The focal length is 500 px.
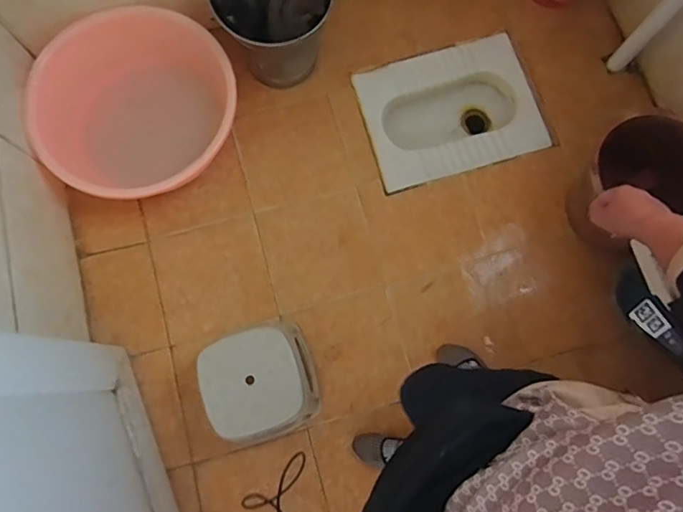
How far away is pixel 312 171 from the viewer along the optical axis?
4.643 feet

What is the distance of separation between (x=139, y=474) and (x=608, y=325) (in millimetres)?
1190

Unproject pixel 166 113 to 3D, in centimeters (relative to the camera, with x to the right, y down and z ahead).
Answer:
(-46.6, -38.0, 132.0)

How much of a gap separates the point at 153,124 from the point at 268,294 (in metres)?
0.55

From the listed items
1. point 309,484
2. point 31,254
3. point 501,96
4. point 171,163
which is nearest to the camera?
point 31,254

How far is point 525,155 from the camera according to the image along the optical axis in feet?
4.67

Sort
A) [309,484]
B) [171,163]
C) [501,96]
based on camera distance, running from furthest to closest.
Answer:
[501,96] > [171,163] > [309,484]

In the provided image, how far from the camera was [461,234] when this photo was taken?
137.3cm

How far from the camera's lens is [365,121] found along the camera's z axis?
1.45 meters

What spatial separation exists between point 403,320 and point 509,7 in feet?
3.28

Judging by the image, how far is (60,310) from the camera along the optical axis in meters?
1.15

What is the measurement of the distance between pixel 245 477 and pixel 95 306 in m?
0.59

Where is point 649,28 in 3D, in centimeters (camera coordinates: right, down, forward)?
(83.1, -61.5, 134.5)

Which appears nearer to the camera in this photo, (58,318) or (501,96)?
(58,318)

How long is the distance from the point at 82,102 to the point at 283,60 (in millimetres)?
541

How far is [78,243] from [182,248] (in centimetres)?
27.3

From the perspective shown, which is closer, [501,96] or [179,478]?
[179,478]

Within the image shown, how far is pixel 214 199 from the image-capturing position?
1378 millimetres

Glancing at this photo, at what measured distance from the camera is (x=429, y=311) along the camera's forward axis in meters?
1.31

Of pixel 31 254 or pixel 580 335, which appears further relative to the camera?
pixel 580 335

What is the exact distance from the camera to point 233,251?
1.35m

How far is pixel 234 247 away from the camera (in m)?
1.35

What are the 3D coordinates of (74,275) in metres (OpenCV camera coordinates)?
(-0.683, 0.049, 1.263)
